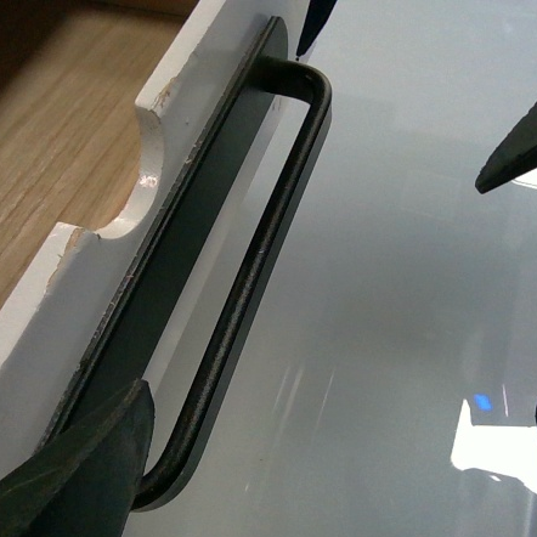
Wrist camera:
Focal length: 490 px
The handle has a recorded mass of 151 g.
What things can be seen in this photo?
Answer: There is a white panel with a curved notch, a long dark handle, a wood-grain surface, a glossy pale grey surface with reflections, and dark pointed gripper parts at the edges.
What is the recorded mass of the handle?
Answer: 151 g
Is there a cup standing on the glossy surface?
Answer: No, there is no cup on the glossy surface.
How far do I shift left or right to line up with the handle seen at (264, 243)?
Answer: 1.9 centimetres left
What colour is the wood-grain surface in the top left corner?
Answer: The wood-grain surface is light brown.
How far away does the handle seen at (264, 243) sit from the point where this was shot?
Answer: 14.5 centimetres
